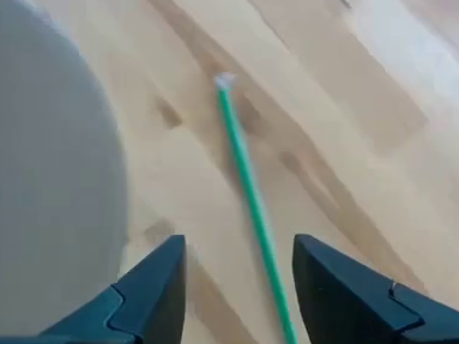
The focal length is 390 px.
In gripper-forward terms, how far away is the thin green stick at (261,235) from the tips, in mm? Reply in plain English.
Only counting the approach direction, the thin green stick at (261,235) is forward of the fingertip plane by 118 mm.
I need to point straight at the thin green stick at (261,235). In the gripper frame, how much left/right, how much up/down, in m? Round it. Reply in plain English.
To center the thin green stick at (261,235) on the tool axis, the gripper moves 0.02 m right and 0.05 m down.
